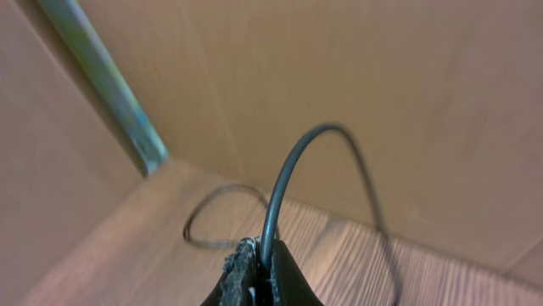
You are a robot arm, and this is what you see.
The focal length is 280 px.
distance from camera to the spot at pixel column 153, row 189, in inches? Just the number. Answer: 21.0
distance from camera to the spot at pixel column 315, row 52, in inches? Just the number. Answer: 9.7
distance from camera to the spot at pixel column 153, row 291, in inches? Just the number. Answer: 15.3
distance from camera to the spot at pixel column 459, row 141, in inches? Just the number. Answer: 9.2
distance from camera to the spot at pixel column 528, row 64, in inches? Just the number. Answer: 6.9
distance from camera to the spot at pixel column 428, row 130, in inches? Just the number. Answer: 9.5
